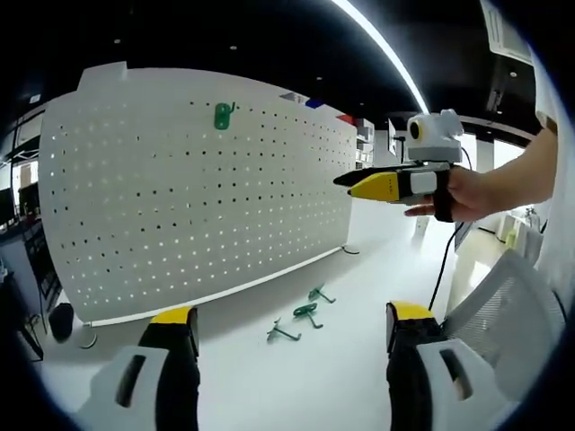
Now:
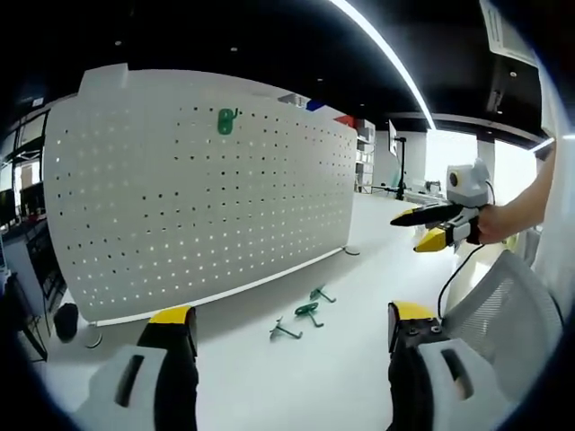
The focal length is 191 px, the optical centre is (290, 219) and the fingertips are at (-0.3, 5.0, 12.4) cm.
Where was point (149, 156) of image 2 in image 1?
[144, 152]
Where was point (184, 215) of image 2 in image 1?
[179, 213]
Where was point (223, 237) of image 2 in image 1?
[219, 235]
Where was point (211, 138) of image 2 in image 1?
[208, 133]
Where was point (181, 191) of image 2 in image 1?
[175, 187]
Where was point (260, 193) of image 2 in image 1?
[258, 190]
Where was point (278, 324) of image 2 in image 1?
[276, 325]
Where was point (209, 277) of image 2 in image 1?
[205, 277]
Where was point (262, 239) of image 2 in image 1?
[260, 237]
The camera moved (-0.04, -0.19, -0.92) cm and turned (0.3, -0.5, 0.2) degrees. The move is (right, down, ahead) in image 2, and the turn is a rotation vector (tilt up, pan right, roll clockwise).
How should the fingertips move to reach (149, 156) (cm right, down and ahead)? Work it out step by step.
Match in image 1: (144, 152)
Lens distortion: too large to triangulate
Depth by eye: about 20.1 cm
Right of the camera: about -19.7 cm
Down from the camera: about -8.7 cm
Offset = (right, down, depth) - fingertips = (-19.7, -8.7, 20.1) - (-0.3, 5.0, 12.4) = (-19.4, -13.7, 7.7) cm
Between the fingers? no
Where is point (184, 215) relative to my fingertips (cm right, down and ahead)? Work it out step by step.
Match in image 1: (179, 213)
Lens distortion: too large to triangulate
Depth by eye: about 25.9 cm
Right of the camera: about -16.2 cm
Down from the camera: about -0.5 cm
Offset = (right, down, depth) - fingertips = (-16.2, -0.5, 25.9) - (-0.3, 5.0, 12.4) = (-15.9, -5.5, 13.5) cm
Between the fingers? no
